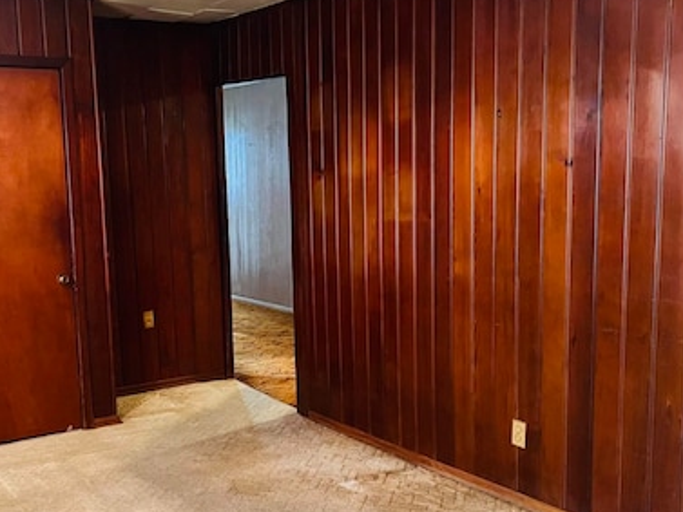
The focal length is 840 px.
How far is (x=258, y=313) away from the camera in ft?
27.9

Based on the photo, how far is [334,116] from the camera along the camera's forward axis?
4.42 meters

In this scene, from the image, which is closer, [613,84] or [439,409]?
[613,84]

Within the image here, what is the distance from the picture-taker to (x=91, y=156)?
4.51 meters

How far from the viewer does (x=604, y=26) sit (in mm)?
3116

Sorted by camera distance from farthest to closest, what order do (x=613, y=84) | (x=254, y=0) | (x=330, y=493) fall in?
(x=254, y=0)
(x=330, y=493)
(x=613, y=84)

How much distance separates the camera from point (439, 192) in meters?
3.83

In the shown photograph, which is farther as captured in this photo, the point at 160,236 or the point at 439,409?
the point at 160,236

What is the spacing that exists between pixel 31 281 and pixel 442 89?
230 centimetres

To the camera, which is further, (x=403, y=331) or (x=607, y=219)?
(x=403, y=331)

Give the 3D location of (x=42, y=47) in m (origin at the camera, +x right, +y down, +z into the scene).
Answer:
(-1.54, -1.07, 4.30)

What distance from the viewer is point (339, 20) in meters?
4.35

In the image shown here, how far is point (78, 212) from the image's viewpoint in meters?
4.46

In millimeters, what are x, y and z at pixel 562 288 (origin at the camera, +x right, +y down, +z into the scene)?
(835, 129, 3318)

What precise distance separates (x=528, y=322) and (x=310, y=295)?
1.59 meters

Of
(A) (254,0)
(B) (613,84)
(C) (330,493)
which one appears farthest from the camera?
(A) (254,0)

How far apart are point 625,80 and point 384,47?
52.0 inches

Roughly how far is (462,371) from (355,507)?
0.77m

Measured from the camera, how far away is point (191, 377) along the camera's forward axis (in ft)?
18.5

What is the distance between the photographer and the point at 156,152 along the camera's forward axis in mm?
5425

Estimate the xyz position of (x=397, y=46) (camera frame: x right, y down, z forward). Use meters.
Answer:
(0.25, -0.96, 3.99)

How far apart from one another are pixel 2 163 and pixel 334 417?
2.21m

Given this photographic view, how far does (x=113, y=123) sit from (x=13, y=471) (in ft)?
7.61
